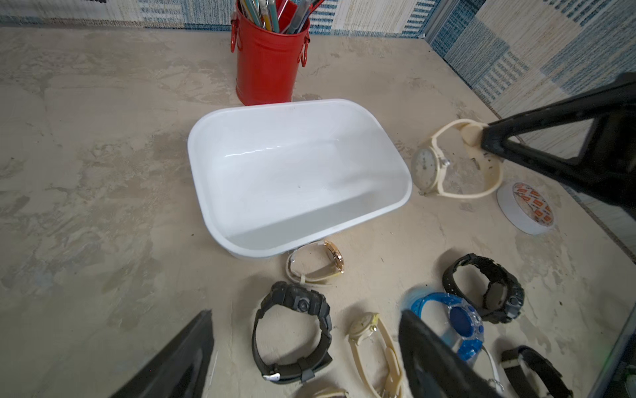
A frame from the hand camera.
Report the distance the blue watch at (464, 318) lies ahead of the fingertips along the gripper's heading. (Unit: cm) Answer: Roughly 9.9 cm.
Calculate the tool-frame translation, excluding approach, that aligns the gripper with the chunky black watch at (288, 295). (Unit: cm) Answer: Go 1.7 cm to the left and 7.2 cm down.
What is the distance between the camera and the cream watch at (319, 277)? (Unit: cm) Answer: Looks like 25.1 cm.
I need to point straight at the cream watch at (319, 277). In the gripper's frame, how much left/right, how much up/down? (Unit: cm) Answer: To center the cream watch at (319, 277) on the tool axis, the gripper moves 1.3 cm to the right and 10.5 cm down.
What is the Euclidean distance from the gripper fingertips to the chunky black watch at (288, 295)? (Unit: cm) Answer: My estimate: 10.3 cm.
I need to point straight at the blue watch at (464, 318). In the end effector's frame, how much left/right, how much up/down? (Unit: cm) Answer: The sideways and vertical offset from the gripper's axis to the blue watch at (464, 318) is 17.6 cm to the right and 14.0 cm down.
